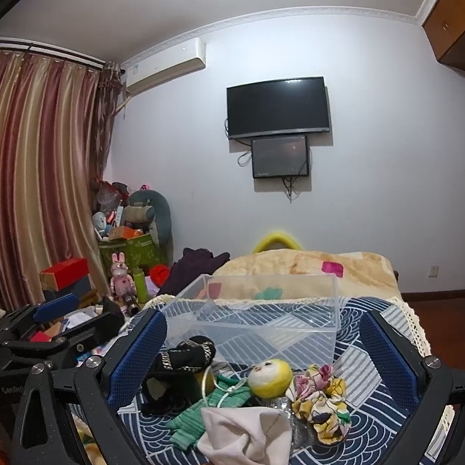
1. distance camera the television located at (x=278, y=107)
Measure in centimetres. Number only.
138.9
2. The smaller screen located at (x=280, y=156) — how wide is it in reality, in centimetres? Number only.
39.7
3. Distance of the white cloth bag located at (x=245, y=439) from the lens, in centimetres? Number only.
12.3
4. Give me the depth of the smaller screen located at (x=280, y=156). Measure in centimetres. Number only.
147.4
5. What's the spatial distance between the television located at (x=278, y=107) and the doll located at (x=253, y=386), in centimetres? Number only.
163.4
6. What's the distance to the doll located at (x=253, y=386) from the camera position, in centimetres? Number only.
20.9
